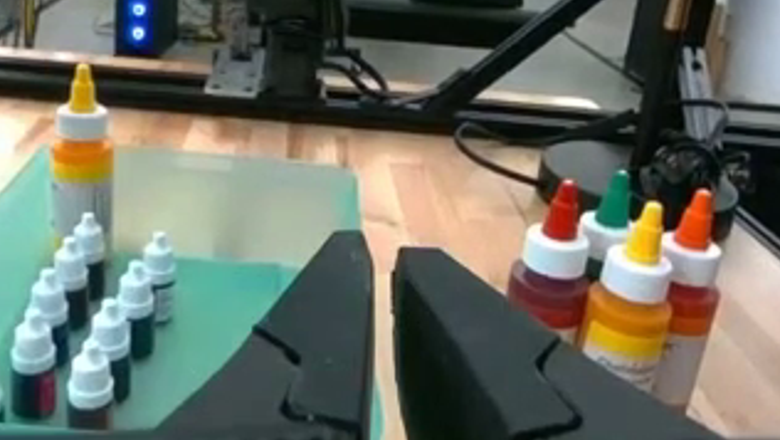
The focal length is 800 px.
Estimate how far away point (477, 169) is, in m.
0.85
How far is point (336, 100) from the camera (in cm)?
101.0
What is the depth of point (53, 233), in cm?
52.4
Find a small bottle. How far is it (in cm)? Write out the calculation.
Location: (625, 307)
Endpoints: (593, 285), (666, 299)
Apparent size = sqrt((666 - 593)^2 + (299 - 285)^2) = 74 px
Physical size: about 3.2 cm
Depth = focal length * physical size / apparent size = 800 * 3.2 / 74 = 34.6 cm
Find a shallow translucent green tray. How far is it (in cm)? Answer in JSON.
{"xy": [248, 211], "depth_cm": 59.0}
